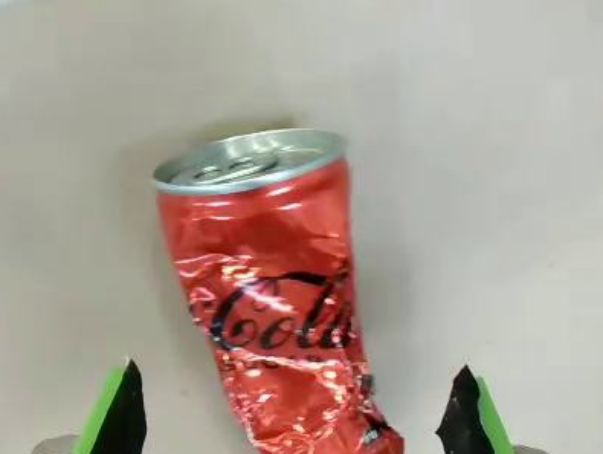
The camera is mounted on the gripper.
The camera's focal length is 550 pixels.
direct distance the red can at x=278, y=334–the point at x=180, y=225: 3.8 cm
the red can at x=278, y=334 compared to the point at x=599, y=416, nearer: the red can at x=278, y=334
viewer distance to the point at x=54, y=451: 10.4 cm
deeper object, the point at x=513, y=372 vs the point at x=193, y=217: the point at x=513, y=372
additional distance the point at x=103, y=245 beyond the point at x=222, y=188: 5.0 cm
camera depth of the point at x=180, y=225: 13.1 cm
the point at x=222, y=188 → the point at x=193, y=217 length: 1.1 cm
